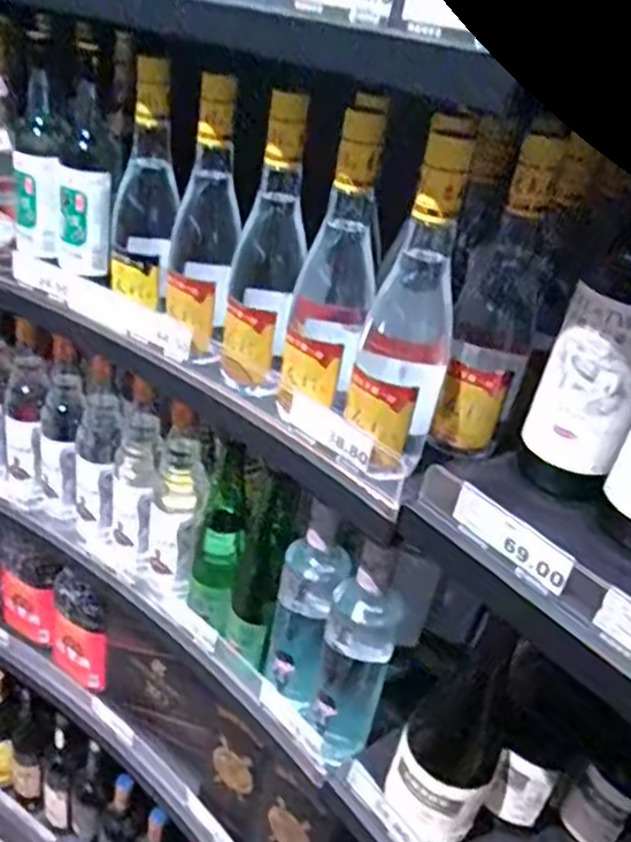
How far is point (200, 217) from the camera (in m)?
0.696
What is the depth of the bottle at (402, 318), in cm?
58.3
